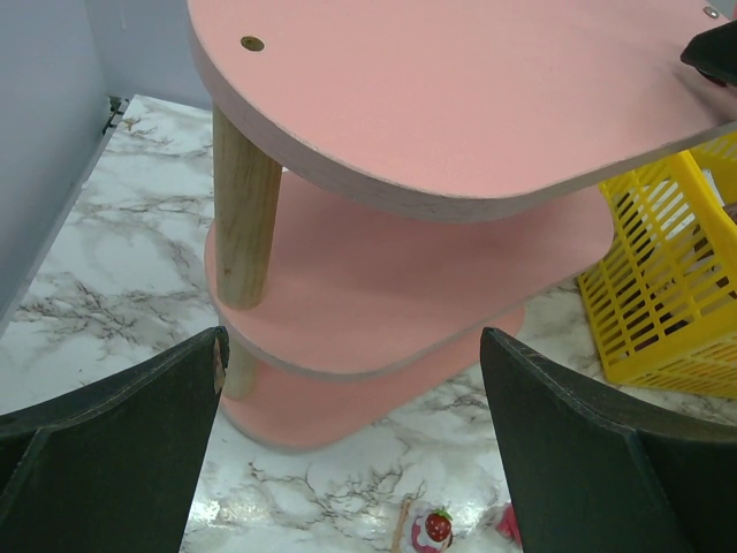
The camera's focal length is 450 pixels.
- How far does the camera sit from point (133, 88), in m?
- 0.642 m
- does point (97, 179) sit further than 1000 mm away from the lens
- No
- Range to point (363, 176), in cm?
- 14.4 cm
